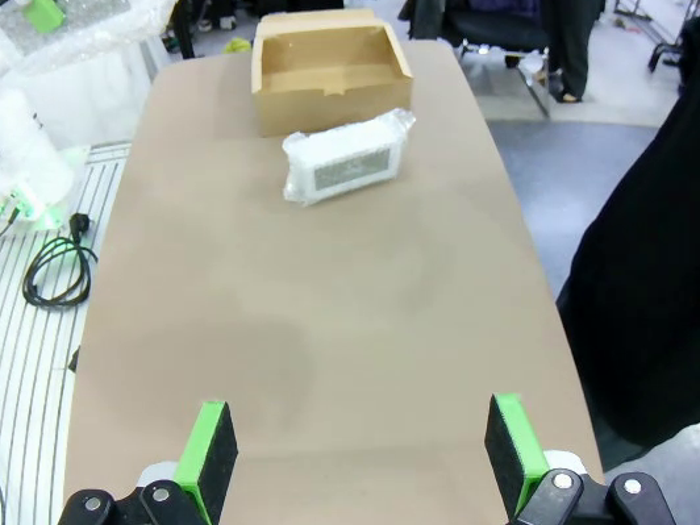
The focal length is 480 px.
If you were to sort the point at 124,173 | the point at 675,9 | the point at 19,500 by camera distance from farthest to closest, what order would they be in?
the point at 675,9 → the point at 124,173 → the point at 19,500

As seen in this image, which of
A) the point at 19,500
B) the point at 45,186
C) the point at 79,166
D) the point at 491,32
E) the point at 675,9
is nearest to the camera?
the point at 19,500

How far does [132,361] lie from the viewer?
0.524m

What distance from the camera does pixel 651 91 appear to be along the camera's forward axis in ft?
8.002

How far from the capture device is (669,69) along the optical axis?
8.618 ft

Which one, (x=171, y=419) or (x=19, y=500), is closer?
(x=171, y=419)

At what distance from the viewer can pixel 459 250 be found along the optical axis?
2.001ft

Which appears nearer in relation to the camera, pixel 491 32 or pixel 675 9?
pixel 491 32

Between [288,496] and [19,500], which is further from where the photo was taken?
[19,500]

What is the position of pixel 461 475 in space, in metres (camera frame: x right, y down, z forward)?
(0.113, 0.216, 0.447)

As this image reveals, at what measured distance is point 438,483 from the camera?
0.443 m

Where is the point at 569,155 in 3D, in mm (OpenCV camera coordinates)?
(1019, -501, 2044)

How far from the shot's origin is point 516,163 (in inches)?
79.04

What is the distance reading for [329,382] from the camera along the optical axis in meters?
0.511

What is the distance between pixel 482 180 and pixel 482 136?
0.106 metres

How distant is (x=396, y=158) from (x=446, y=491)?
0.431 meters

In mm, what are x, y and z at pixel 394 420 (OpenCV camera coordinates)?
(46, 165, 484)

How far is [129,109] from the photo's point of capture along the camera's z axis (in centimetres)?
188.3

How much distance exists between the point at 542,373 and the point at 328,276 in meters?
0.281

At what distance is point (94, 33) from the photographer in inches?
9.07

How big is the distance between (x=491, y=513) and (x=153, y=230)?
0.557 m

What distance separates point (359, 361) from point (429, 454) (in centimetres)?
12.9

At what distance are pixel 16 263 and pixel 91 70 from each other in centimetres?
125.6
